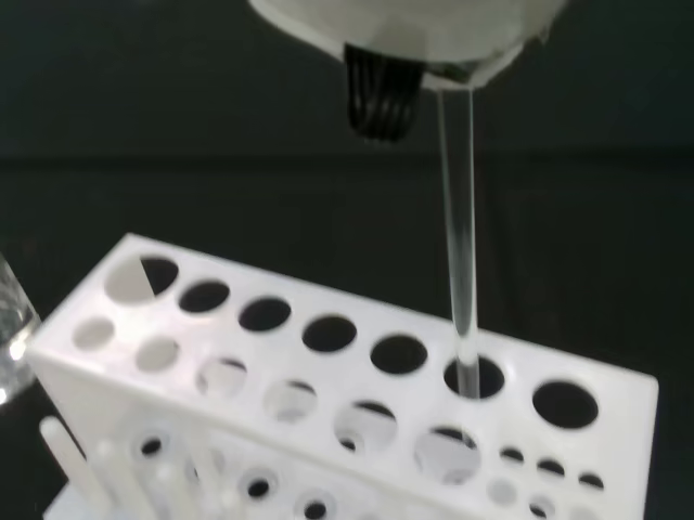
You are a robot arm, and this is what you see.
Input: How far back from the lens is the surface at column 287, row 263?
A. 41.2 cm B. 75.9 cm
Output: A
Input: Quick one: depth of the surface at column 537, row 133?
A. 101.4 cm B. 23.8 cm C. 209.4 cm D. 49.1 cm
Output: D
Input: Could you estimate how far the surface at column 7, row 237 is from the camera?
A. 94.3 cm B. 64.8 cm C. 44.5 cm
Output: C
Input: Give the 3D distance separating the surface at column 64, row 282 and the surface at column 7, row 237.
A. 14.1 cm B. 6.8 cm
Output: B
